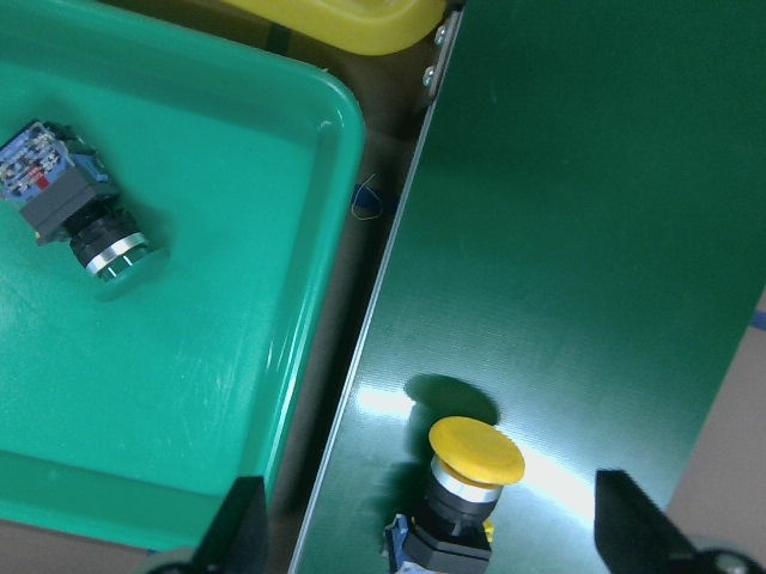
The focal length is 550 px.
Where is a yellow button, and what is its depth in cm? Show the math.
Pixel: (476, 451)
Edge pixels: (431, 428), (523, 474)
Span in the image = sqrt((523 - 431)^2 + (474 - 428)^2) = 103 px
True span: about 3.9 cm
Distance = focal length * true span / span in the image = 550 * 3.9 / 103 = 20.8 cm
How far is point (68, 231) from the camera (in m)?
0.247
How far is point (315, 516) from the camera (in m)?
0.237
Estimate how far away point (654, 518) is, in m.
0.120
